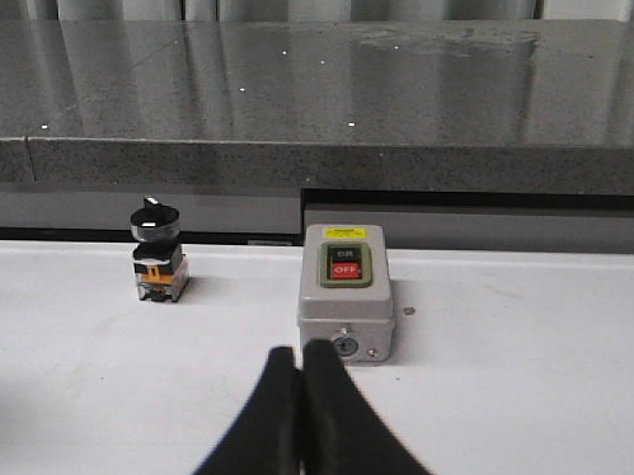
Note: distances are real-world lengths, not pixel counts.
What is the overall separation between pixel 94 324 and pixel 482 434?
0.27 meters

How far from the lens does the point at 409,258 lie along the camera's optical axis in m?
0.52

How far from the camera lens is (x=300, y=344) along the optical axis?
0.40 metres

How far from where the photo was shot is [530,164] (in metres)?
0.48

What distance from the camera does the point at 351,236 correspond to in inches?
17.35

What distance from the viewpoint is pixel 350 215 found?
0.53 m

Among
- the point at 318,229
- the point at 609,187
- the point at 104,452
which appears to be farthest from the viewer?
the point at 609,187

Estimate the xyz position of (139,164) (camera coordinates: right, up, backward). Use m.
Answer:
(-0.144, 0.059, -0.501)

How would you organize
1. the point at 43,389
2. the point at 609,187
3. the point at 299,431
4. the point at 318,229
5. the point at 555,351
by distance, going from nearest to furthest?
the point at 299,431
the point at 43,389
the point at 555,351
the point at 318,229
the point at 609,187

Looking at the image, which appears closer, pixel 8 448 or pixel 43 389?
pixel 8 448

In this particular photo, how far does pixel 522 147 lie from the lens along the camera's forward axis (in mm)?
478

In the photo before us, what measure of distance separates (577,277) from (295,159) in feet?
0.78

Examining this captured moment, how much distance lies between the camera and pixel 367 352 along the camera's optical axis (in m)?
0.39

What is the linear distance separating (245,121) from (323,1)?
60.2cm

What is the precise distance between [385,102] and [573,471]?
14.56 inches

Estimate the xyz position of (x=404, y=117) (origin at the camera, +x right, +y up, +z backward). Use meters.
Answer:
(0.077, 0.105, -0.548)

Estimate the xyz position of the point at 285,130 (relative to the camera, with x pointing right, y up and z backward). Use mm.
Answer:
(-27, 90, -519)

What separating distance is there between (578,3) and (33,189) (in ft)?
2.86

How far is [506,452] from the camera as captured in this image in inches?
13.28

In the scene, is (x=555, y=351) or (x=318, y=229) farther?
(x=318, y=229)

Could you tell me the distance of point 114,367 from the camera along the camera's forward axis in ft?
1.30

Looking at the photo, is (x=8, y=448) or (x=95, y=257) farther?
(x=95, y=257)

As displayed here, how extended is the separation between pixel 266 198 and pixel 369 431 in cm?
45.1
